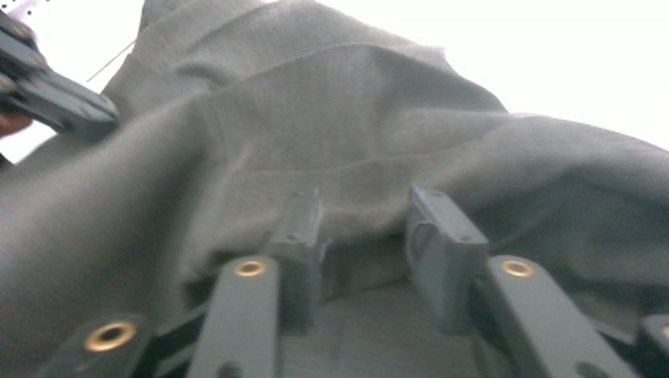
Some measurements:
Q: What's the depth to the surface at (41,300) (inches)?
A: 6.3
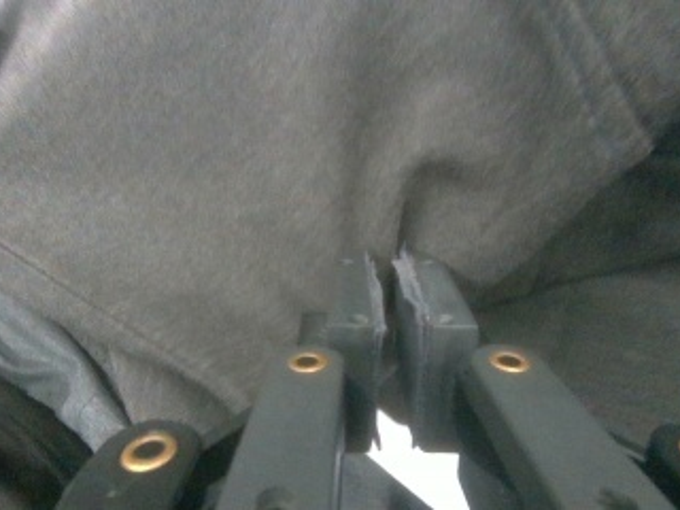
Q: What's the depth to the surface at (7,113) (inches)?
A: 5.8
